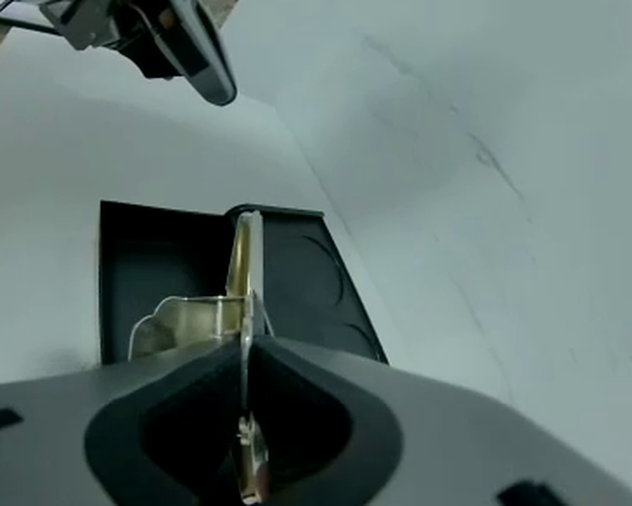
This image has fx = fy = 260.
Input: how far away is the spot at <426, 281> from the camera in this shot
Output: 473 mm
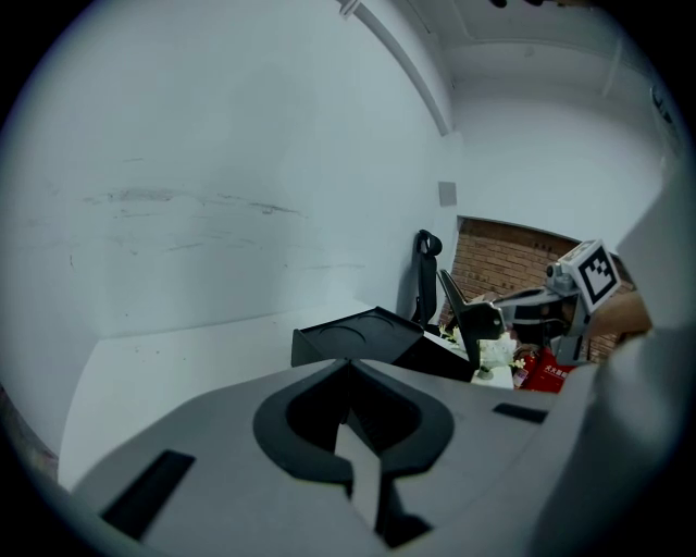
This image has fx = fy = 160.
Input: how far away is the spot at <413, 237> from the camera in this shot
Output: 1036 mm
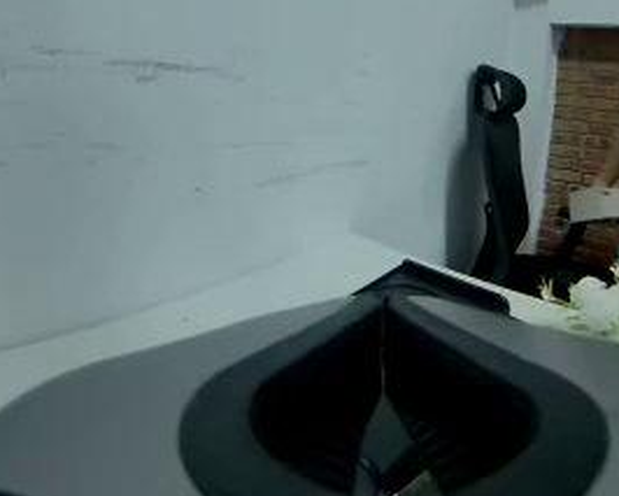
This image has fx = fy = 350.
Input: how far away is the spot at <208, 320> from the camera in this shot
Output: 459 mm
